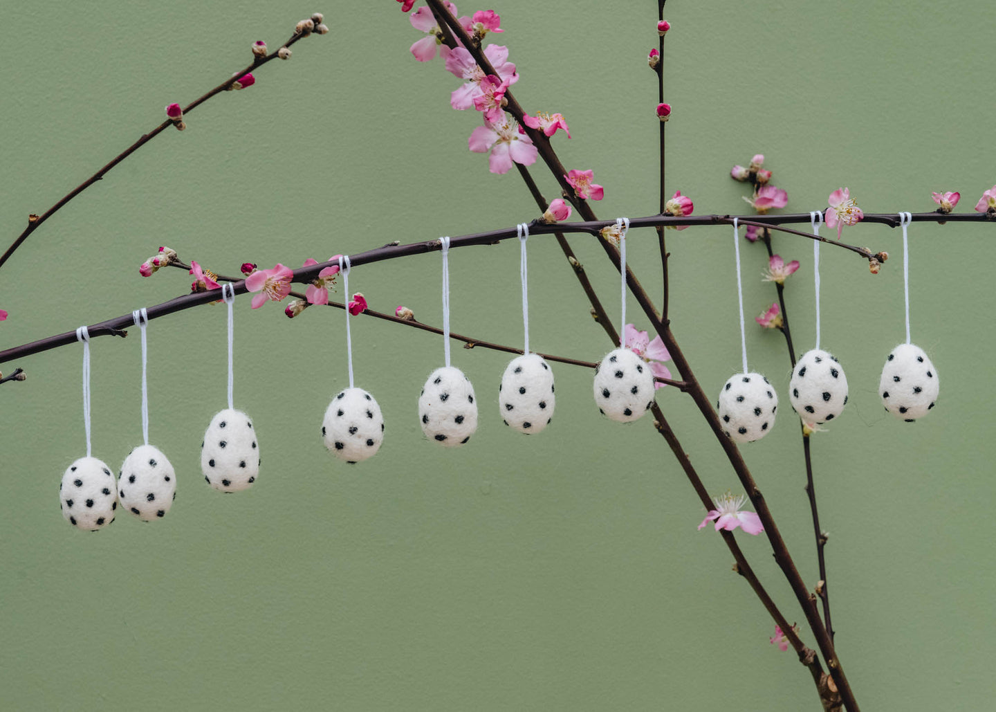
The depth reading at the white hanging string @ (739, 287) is 0.626 m.
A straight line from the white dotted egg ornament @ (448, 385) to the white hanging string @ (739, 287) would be 0.168 m long.
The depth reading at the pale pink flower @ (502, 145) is 0.669 m.
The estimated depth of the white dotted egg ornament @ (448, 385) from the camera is 0.603 m.
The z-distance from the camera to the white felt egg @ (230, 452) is 0.594 m.
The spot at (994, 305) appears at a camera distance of 0.844 m.
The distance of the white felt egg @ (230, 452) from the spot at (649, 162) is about 0.383 m.
